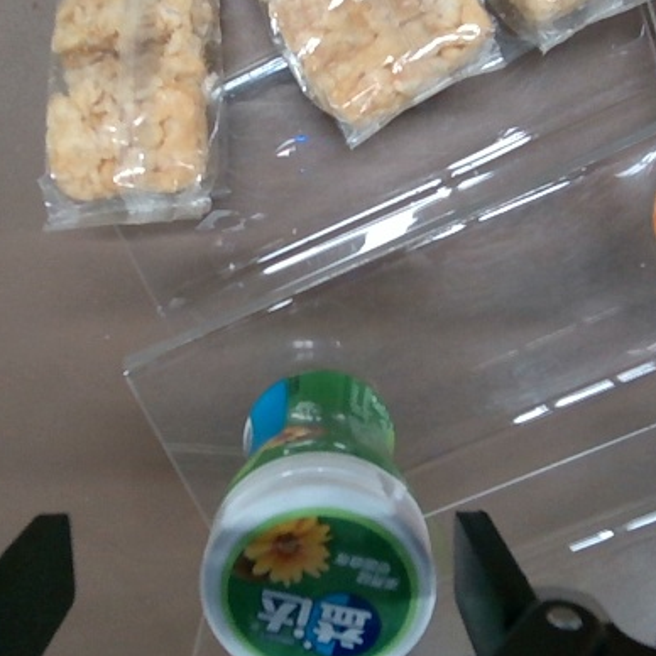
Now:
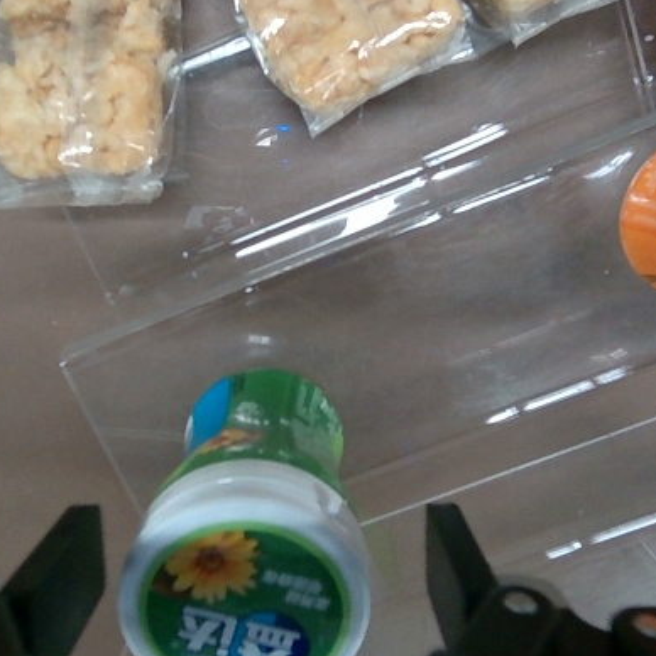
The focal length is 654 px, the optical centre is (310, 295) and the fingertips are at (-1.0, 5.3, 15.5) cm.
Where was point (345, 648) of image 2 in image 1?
[414, 626]
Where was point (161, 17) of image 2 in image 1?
[203, 43]
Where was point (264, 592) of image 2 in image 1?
[337, 574]
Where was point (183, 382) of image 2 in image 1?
[238, 387]
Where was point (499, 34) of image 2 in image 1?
[526, 42]
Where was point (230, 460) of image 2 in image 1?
[295, 454]
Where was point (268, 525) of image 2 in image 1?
[339, 511]
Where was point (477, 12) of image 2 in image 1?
[504, 22]
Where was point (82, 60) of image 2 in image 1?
[131, 86]
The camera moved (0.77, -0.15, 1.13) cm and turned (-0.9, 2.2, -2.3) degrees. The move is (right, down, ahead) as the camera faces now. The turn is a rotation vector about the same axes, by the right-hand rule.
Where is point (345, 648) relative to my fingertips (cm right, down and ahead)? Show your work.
Match in image 1: (414, 626)
Lens distortion: small
Corrected for the turn = (414, 626) rotated by (0.9, -2.2, 2.3) degrees = (375, 615)
Shift in y = 615 - 648 = -33 px
Pixels from centre = 615 - 295 = 320 px
Depth = (focal length * move down - pixels from centre * move ahead) / shift = (654 * (-0.15) - 320 * 1.13) / (-33) = (-98.1 - 361.6) / (-33) = -459.7 / (-33) = 13.9 cm
Right of the camera = (x - centre x) * depth / focal length = (345 - 310) * 13.9 / 654 = 0.7 cm
Down from the camera = (y - centre y) * depth / focal length = (648 - 295) * 13.9 / 654 = 7.5 cm
From the fingertips = (right, down, depth) - fingertips = (0.7, 7.5, 13.9) - (-1.0, 5.3, 15.5) = (1.7, 2.2, -1.6) cm
Between the fingers? no
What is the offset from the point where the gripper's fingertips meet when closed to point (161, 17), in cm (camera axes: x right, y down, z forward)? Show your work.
Match in image 1: (203, 43)
Lens distortion: small
Corrected for the turn = (203, 43) rotated by (0.9, -2.2, 2.3) degrees = (187, 25)
Shift in x = 187 - 161 = 26 px
Pixels from centre = 187 - 310 = -123 px
Depth = (focal length * move right - pixels from centre * move ahead) / shift = (654 * 0.77 - (-123) * 1.13) / 26 = (503.58 - (-138.99)) / 26 = 642.57 / 26 = 24.7 cm
Right of the camera = (x - centre x) * depth / focal length = (161 - 310) * 24.7 / 654 = -5.6 cm
Down from the camera = (y - centre y) * depth / focal length = (17 - 295) * 24.7 / 654 = -10.5 cm
From the fingertips = (right, down, depth) - fingertips = (-5.6, -10.5, 24.7) - (-1.0, 5.3, 15.5) = (-4.6, -15.8, 9.2) cm
Between the fingers? no
